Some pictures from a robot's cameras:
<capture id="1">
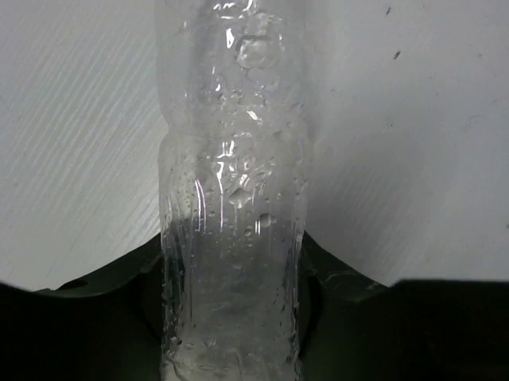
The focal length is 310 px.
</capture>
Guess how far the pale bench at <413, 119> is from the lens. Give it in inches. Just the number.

5.9

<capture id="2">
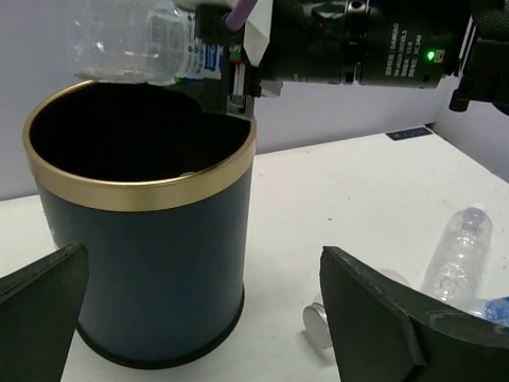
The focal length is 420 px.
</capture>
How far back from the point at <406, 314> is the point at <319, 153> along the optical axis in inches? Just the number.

31.1

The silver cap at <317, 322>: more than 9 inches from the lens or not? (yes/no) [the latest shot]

yes

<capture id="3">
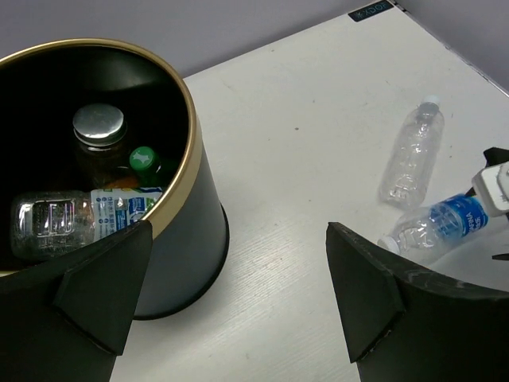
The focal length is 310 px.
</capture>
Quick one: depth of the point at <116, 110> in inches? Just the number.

13.4

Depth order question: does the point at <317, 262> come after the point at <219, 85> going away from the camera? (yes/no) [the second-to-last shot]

yes

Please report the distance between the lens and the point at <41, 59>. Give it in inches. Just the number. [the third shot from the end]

6.1

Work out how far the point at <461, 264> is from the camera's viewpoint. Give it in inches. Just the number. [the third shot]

17.8

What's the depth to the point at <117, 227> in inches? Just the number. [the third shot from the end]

6.1

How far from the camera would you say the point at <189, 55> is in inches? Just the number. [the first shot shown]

5.4

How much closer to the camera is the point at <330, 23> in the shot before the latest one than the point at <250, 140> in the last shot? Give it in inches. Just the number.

11.8

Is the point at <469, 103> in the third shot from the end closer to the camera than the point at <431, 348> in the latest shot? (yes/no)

no

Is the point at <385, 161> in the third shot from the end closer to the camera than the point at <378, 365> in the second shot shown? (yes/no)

no

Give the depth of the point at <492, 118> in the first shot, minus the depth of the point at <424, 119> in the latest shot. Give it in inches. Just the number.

-15.7

